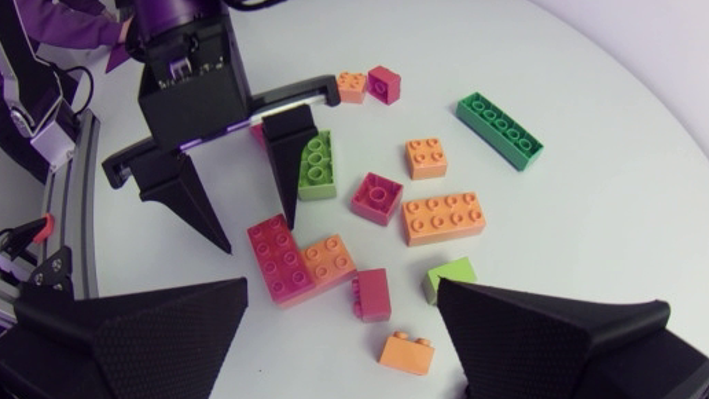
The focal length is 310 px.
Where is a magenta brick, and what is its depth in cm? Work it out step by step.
Location: (375, 198)
Edges: (358, 190), (396, 207)
Apparent span = √((396 - 358)² + (207 - 190)²) = 42 px
Real span ≈ 3.4 cm
Depth = focal length × real span / apparent span = 310 × 3.4 / 42 = 25.1 cm
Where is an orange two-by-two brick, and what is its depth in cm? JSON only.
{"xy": [428, 160], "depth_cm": 26.2}
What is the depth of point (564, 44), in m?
0.40
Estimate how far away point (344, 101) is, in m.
0.33
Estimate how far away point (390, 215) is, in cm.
24.9
